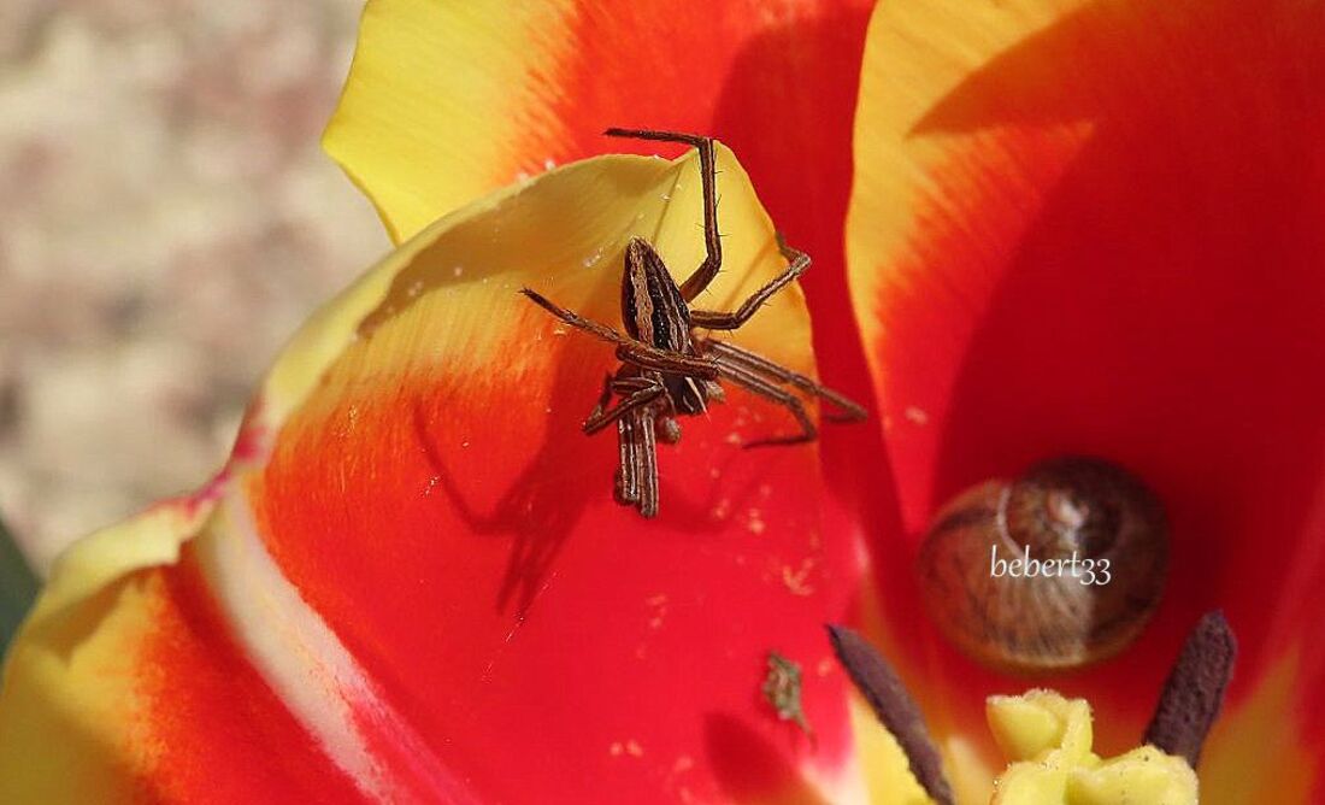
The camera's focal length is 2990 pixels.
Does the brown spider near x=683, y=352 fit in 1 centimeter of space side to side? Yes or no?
No.

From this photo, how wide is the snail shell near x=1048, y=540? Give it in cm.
1.5

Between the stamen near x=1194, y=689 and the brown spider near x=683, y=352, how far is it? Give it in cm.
3.8

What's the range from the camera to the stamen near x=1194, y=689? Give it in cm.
18.3

